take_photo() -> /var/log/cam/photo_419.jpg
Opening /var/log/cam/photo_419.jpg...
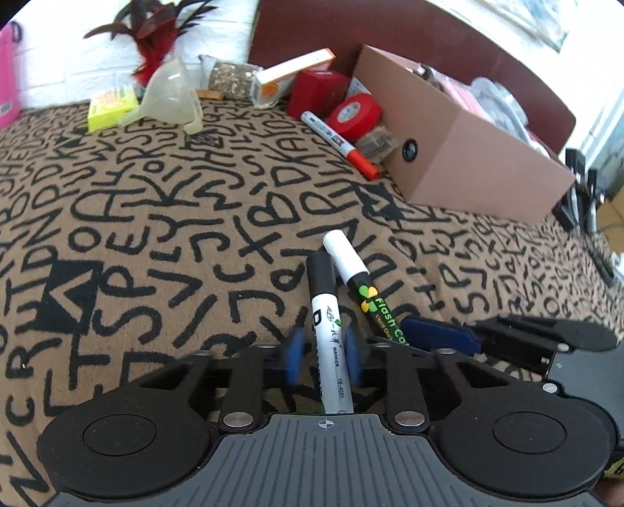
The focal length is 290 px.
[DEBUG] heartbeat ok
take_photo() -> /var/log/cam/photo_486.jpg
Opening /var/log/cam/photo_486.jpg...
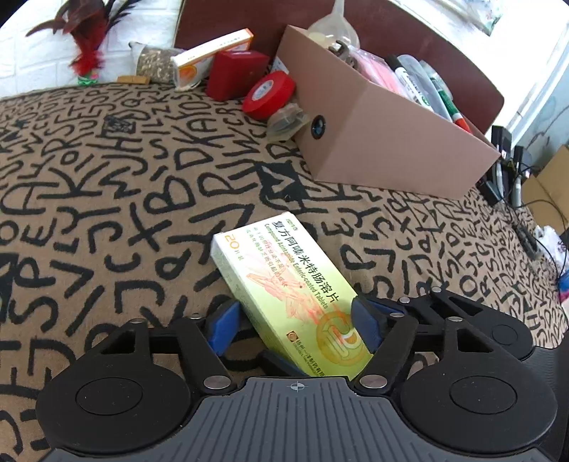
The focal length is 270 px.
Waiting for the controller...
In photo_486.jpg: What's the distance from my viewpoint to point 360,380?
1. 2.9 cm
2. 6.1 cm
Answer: 2
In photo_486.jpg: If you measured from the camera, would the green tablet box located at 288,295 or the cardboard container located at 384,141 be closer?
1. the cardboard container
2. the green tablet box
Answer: 2
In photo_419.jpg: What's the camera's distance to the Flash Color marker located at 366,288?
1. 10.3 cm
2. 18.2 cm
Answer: 2
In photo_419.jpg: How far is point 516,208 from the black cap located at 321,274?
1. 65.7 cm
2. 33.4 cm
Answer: 2
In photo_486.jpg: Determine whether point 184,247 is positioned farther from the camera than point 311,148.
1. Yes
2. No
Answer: 2
